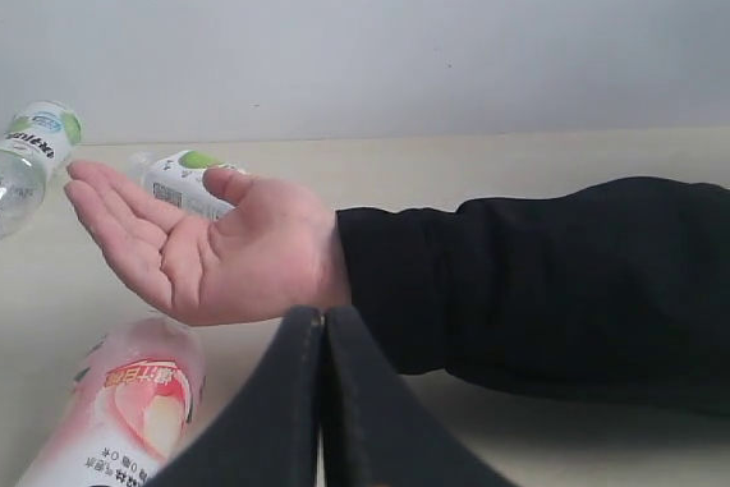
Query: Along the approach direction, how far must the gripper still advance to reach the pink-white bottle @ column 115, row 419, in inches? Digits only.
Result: 5.4
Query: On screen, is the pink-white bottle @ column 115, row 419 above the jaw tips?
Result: no
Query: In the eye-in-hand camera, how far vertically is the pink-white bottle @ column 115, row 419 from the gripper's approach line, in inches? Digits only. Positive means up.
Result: -5.3
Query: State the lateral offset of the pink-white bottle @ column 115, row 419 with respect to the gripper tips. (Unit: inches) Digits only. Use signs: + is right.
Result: -3.6
